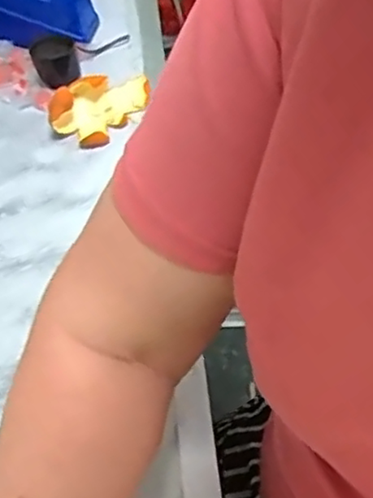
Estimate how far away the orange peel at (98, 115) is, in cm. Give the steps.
Edge pixels: (47, 106), (146, 106)
True span ≈ 10.8 cm
Apparent span = 146 - 47 = 99 px
Focal length ≈ 630 px
Depth = focal length * true span / apparent span = 630 * 10.8 / 99 = 68.7 cm
